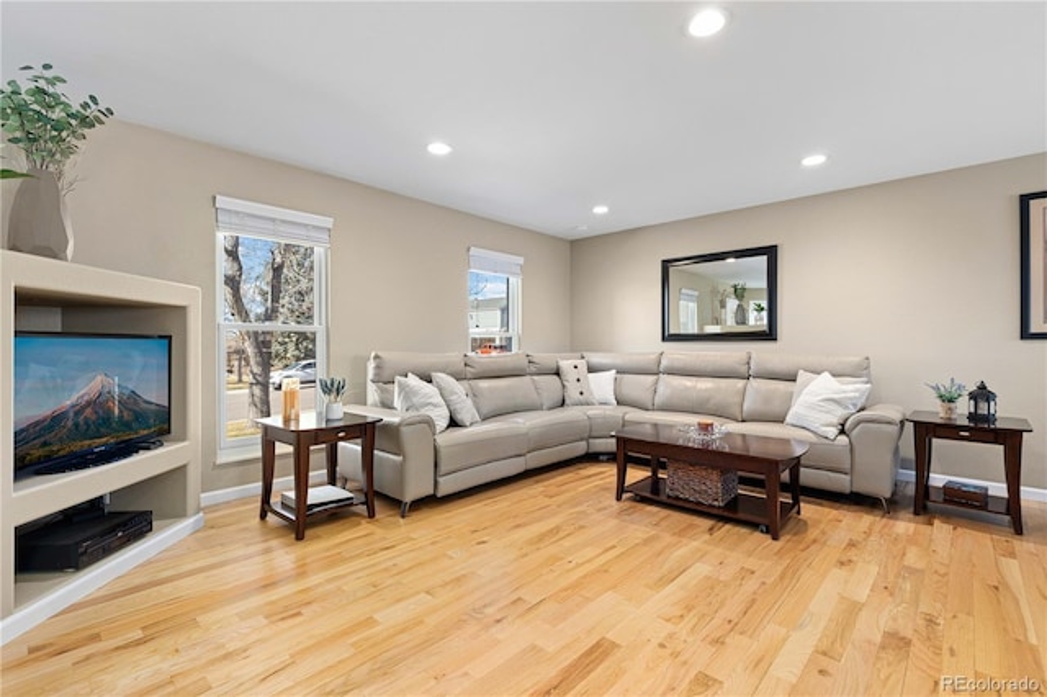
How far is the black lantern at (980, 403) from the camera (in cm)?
308.2
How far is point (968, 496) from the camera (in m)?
3.057
